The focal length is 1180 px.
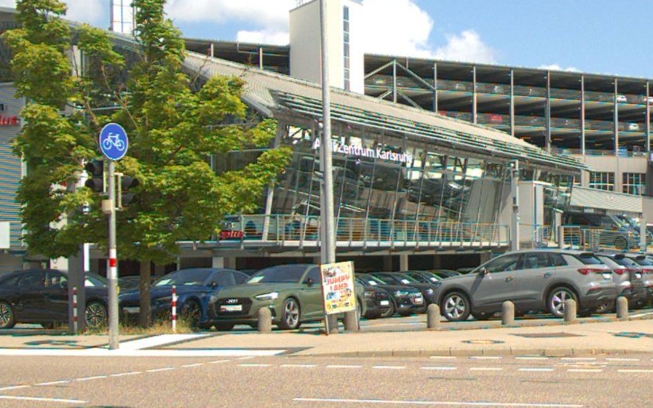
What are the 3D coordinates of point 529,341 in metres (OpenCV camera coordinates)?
(3.56, 2.31, 20.39)

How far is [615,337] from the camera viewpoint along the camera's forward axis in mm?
21203

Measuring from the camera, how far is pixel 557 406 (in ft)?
39.3

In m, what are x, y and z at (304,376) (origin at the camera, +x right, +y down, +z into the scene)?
(-0.30, 2.23, 16.04)

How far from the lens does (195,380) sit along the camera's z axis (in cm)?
1581

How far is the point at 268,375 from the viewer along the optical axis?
1627cm

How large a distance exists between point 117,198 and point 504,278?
9763 millimetres

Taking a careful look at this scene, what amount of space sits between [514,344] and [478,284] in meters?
8.25

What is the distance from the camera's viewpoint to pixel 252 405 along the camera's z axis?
1270 centimetres

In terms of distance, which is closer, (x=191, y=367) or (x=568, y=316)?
(x=191, y=367)

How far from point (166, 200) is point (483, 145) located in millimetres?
34639

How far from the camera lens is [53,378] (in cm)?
1677

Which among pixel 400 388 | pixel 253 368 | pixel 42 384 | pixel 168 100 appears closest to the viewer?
pixel 400 388

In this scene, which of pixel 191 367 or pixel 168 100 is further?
pixel 168 100

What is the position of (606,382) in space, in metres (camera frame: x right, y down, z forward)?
(3.49, 2.13, 14.36)

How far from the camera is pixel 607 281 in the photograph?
27196 millimetres

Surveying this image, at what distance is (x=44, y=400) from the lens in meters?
13.8

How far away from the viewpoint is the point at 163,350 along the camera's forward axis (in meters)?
20.8

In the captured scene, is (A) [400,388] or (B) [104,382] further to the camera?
(B) [104,382]

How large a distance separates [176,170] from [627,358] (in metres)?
9.50

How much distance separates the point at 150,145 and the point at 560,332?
28.2 feet

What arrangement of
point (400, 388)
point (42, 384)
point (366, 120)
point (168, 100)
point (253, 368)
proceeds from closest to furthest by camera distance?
point (400, 388), point (42, 384), point (253, 368), point (168, 100), point (366, 120)

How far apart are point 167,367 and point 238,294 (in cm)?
704
